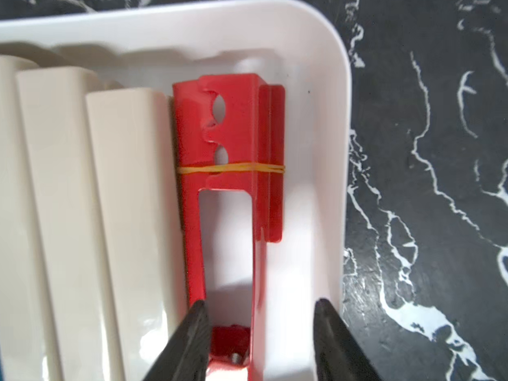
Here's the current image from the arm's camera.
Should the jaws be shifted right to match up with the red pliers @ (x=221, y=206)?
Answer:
Nope.
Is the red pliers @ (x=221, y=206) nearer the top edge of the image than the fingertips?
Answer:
Yep.
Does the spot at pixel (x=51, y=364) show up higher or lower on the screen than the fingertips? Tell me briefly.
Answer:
In the frame, the spot at pixel (x=51, y=364) appears lower than the fingertips.
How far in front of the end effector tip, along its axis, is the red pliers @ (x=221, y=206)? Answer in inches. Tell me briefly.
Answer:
The approach-axis offset between the TCP and the red pliers @ (x=221, y=206) is 1.9 inches.
